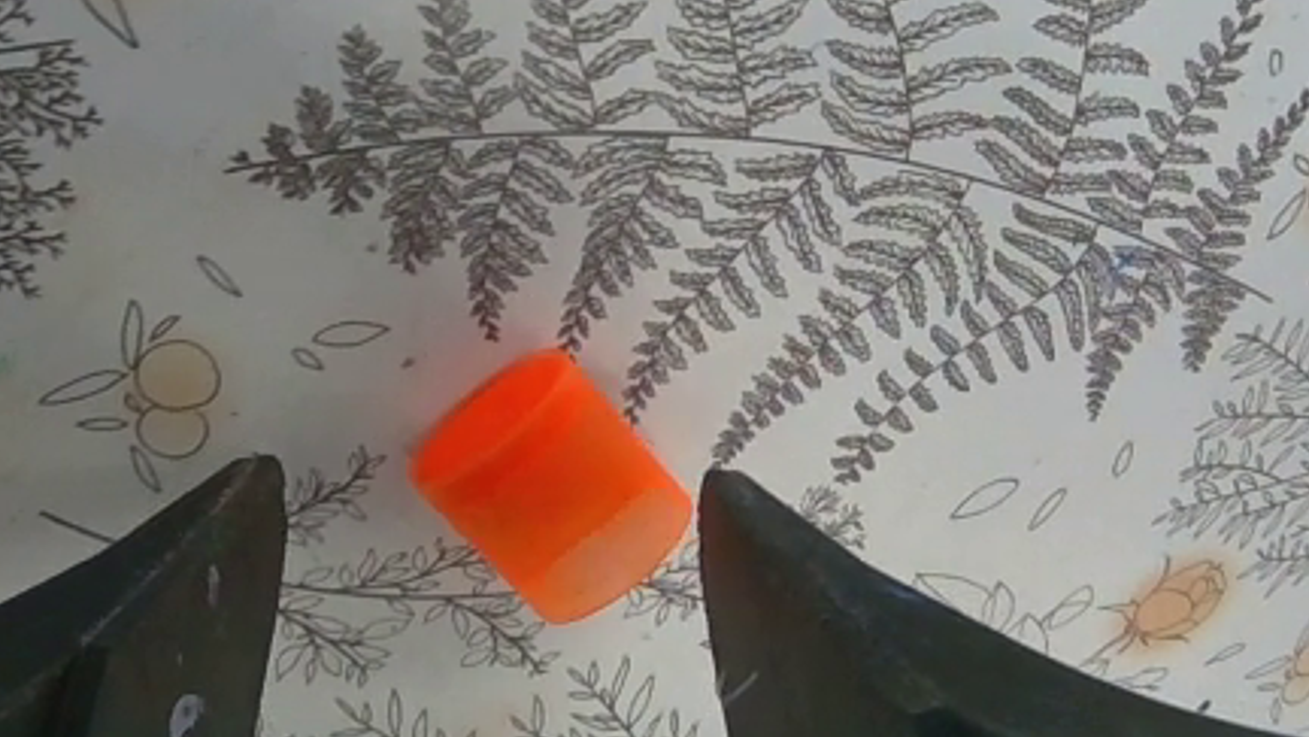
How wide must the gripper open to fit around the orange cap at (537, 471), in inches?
Around 1.4 in across.

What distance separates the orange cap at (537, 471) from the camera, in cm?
Close to 15.1 cm.

